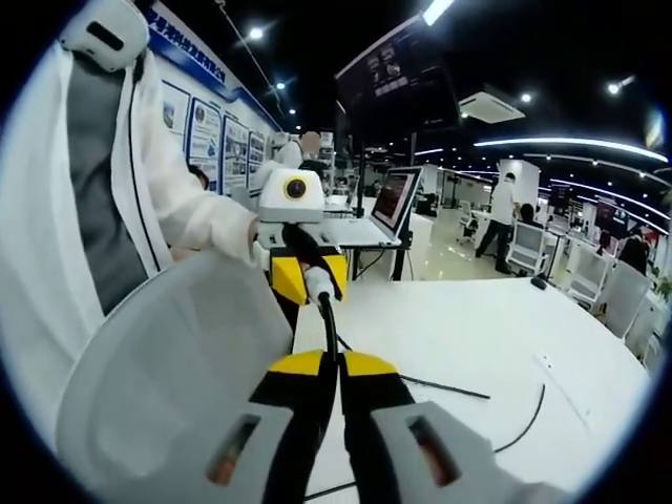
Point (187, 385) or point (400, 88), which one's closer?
point (187, 385)
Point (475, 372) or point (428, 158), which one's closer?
point (475, 372)
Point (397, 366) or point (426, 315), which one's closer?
point (397, 366)
